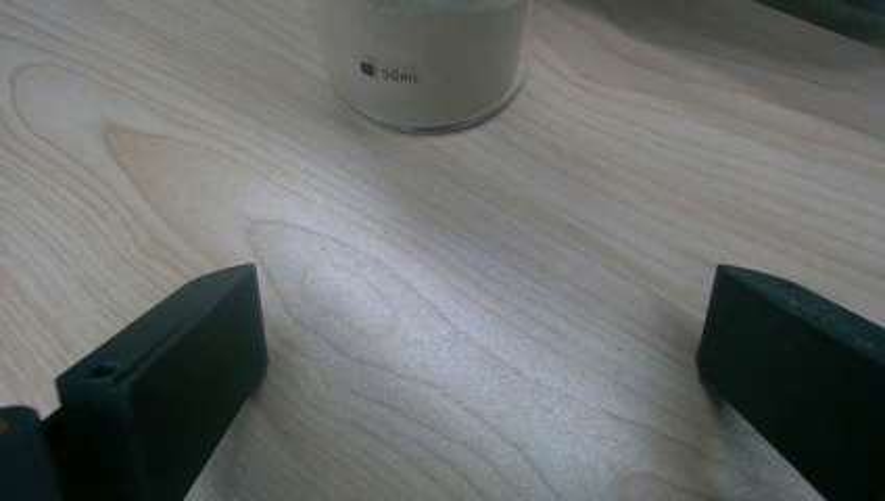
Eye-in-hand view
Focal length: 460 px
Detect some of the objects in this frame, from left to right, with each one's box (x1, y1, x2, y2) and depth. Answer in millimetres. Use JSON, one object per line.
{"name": "dark green object", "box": [0, 265, 267, 501], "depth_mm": 61}
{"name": "clear glass beaker", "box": [309, 0, 532, 132], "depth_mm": 103}
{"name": "dark green object", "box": [697, 265, 885, 501], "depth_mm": 68}

